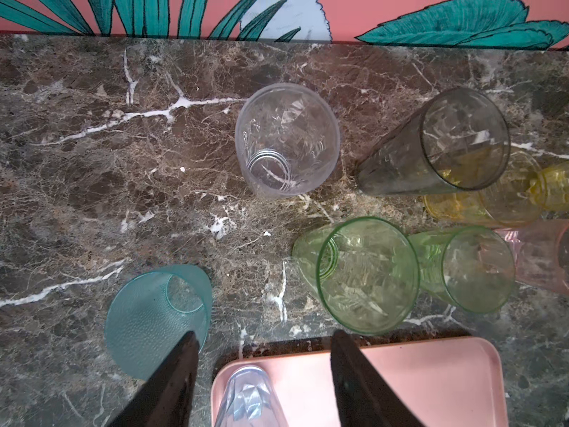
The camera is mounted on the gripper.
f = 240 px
**What is the lateral distance, with direction, from the gripper tips to the salmon-pink tray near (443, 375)?**
25 centimetres right

**How far should the fingers shift up or down, in the wrist frame, to be in line with the salmon-pink tray?**
25 centimetres down

**How far must the jaws travel forward to reach the level of the salmon-pink tray?**
Approximately 13 centimetres

